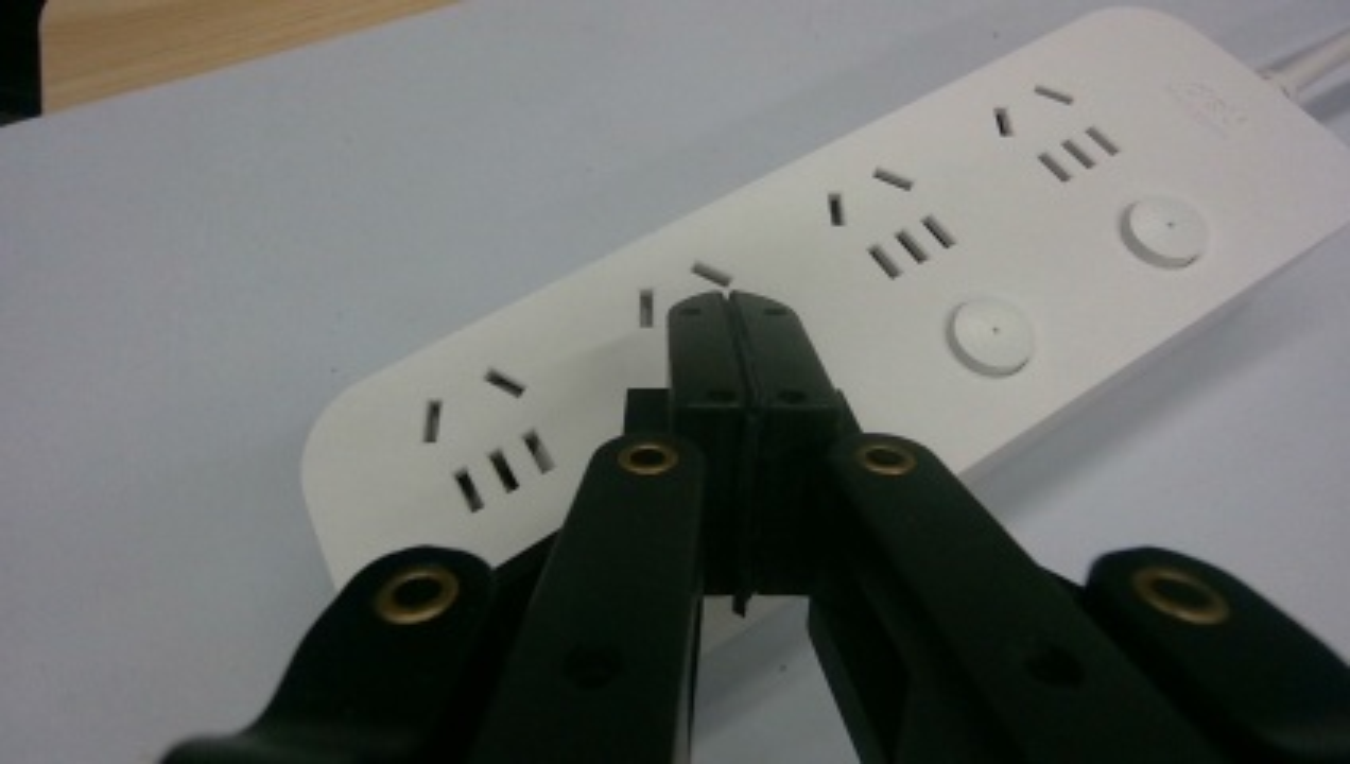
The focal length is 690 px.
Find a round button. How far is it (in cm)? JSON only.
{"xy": [991, 339], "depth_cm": 11.8}
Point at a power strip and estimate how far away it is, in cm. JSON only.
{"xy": [1010, 237], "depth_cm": 12.8}
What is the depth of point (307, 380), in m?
0.157
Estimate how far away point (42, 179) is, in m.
0.183
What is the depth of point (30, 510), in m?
0.146
